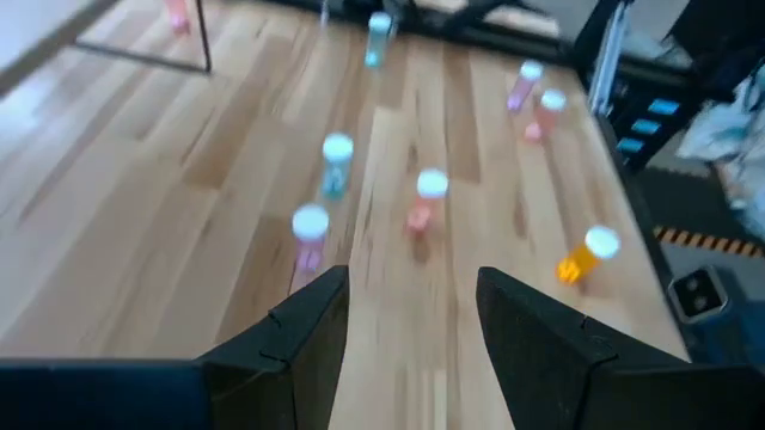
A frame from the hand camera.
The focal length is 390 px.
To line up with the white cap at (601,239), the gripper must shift right.
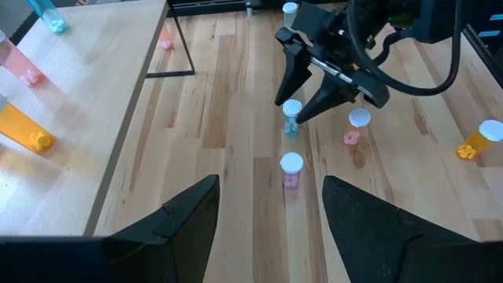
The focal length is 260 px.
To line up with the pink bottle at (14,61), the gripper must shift left.
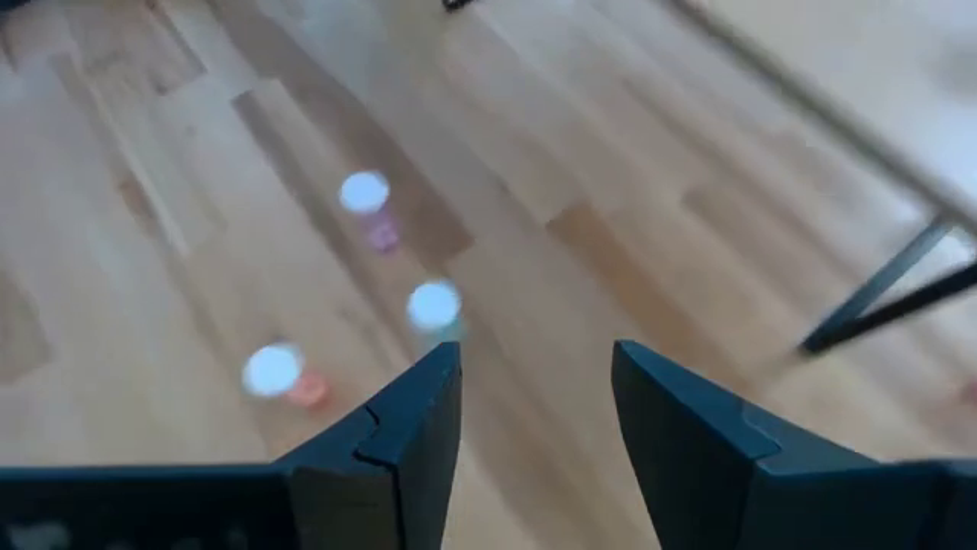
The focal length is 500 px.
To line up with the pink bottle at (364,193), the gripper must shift left.
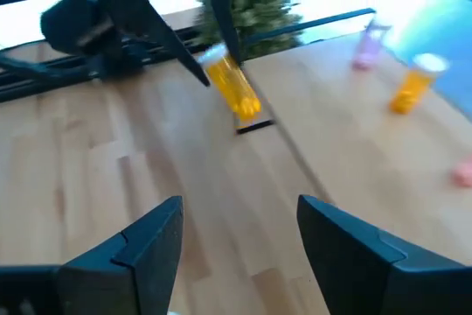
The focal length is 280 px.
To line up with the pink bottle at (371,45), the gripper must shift right.
